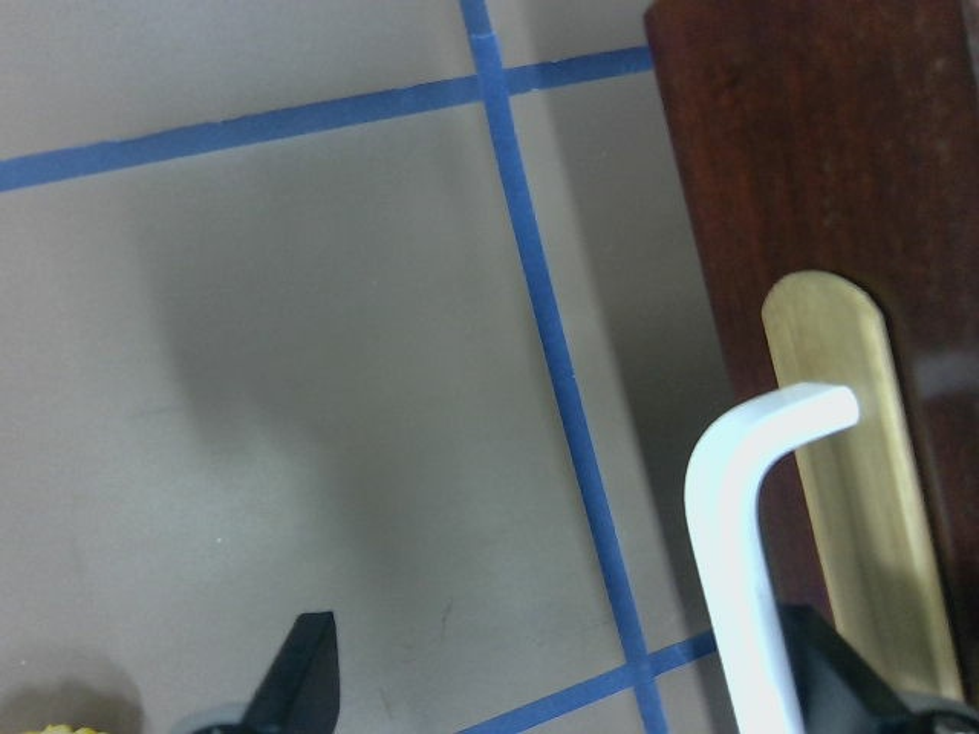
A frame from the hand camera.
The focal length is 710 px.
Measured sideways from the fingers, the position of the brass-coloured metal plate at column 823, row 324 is 5.2 cm right.
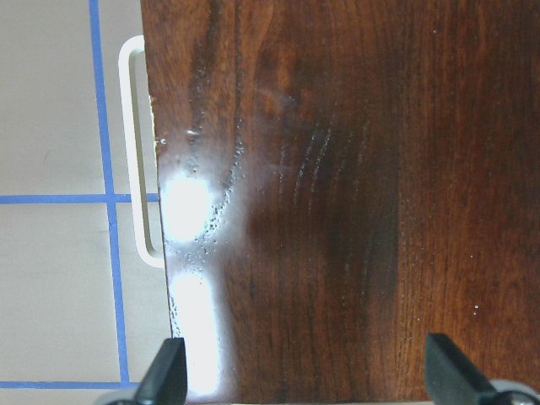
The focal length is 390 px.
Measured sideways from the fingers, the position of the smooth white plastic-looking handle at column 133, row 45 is 11.0 cm left.
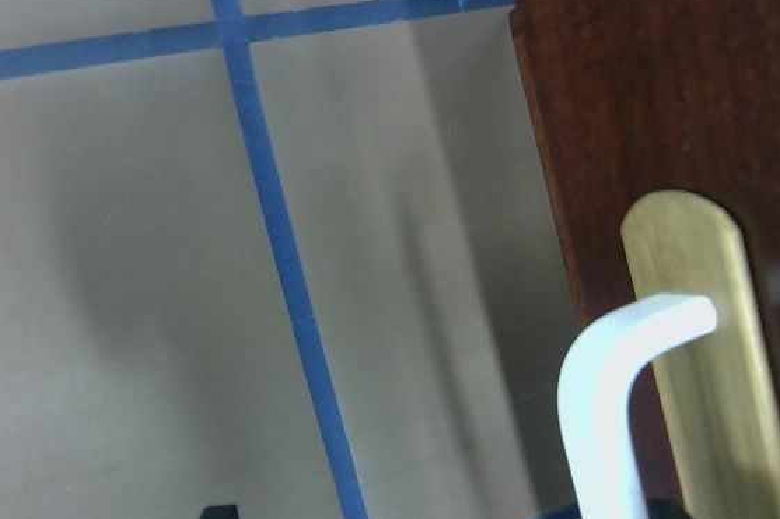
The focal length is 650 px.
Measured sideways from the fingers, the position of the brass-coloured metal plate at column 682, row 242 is 5.7 cm right.
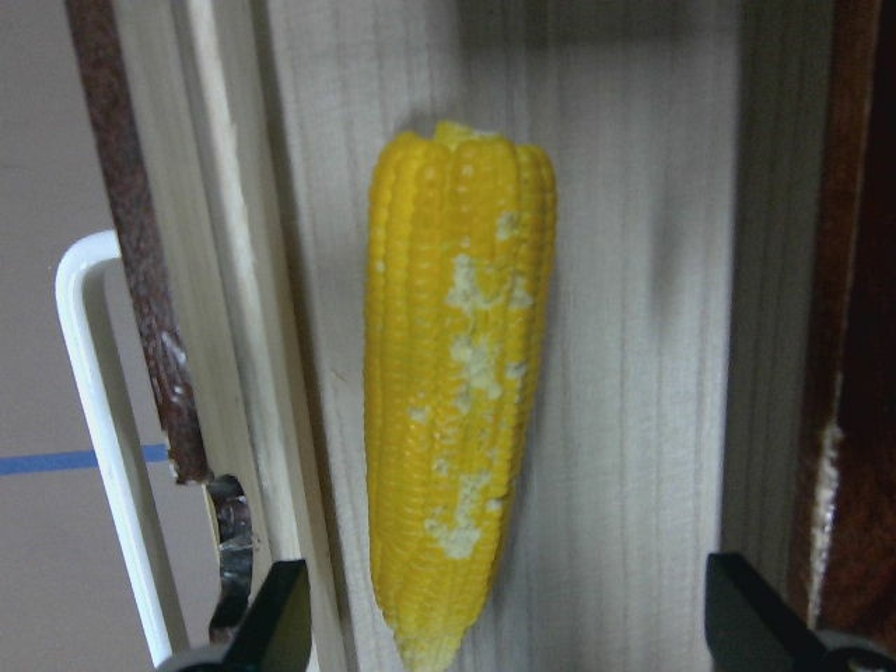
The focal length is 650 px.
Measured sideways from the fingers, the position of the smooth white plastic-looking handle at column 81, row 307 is 11.0 cm left.
